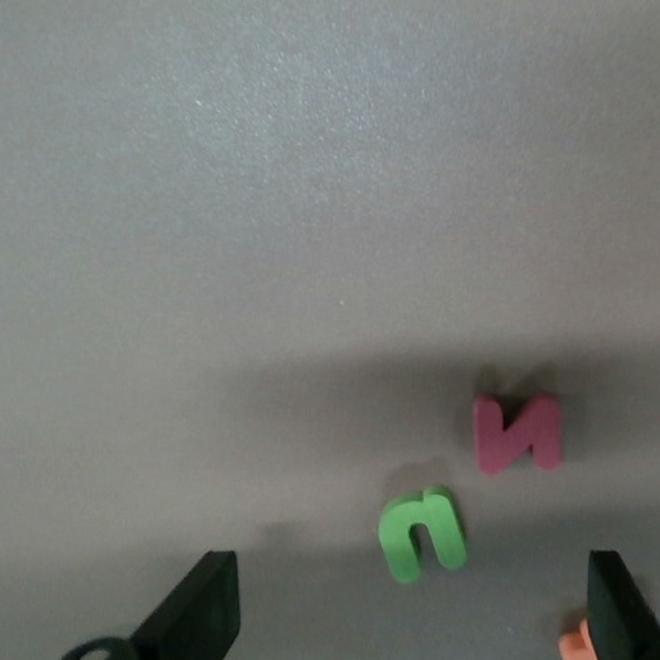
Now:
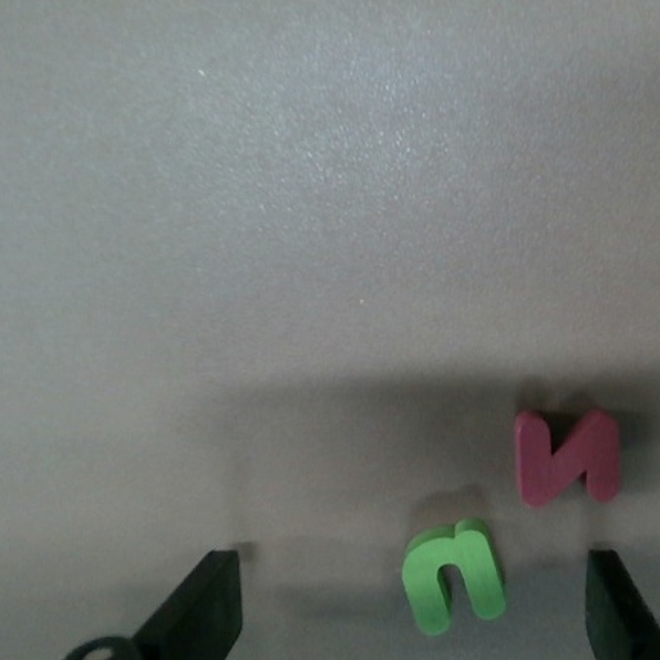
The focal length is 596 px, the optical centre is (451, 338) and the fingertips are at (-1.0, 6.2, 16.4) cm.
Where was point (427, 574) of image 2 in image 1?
[400, 532]
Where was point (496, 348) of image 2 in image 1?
[458, 341]
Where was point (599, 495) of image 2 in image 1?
[544, 465]
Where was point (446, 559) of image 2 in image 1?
[415, 519]
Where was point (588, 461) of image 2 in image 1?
[535, 437]
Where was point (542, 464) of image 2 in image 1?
[496, 439]
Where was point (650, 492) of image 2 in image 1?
[587, 460]
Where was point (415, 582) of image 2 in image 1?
[390, 539]
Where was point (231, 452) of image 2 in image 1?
[230, 432]
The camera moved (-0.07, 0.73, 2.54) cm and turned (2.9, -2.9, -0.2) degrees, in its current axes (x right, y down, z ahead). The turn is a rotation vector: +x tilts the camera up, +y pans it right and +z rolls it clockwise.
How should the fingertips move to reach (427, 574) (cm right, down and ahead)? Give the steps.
In image 1: (400, 532)
Lens distortion: small
Corrected for the turn = (400, 532) rotated by (-2.9, 2.9, 0.2) degrees = (429, 565)
Disparity in y = 565 - 574 = -9 px, too small to triangulate
Depth ~ 14.9 cm
Right of the camera = (x - centre x) * depth / focal length = (427 - 451) * 14.9 / 596 = -0.6 cm
Down from the camera = (y - centre y) * depth / focal length = (574 - 338) * 14.9 / 596 = 5.9 cm
From the fingertips = (right, down, depth) - fingertips = (-0.6, 5.9, 14.9) - (-1.0, 6.2, 16.4) = (0.4, -0.3, -1.5) cm
Would closing now pinch that exact spot? yes
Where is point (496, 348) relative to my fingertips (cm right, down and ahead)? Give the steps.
In image 1: (458, 341)
Lens distortion: small
Corrected for the turn = (458, 341) rotated by (-2.9, 2.9, 0.2) degrees = (488, 371)
Disparity in y = 371 - 348 = 23 px
Pixels from centre = 371 - 338 = 33 px
Depth = (focal length * move down - pixels from centre * move ahead) / disparity = (596 * 0.73 - 33 * 2.54) / 23 = (435.08 - 83.82) / 23 = 351.26 / 23 = 15.3 cm
Right of the camera = (x - centre x) * depth / focal length = (496 - 451) * 15.3 / 596 = 1.2 cm
Down from the camera = (y - centre y) * depth / focal length = (348 - 338) * 15.3 / 596 = 0.3 cm
From the fingertips = (right, down, depth) - fingertips = (1.2, 0.3, 15.3) - (-1.0, 6.2, 16.4) = (2.2, -5.9, -1.1) cm
Would closing now pinch that exact spot? no
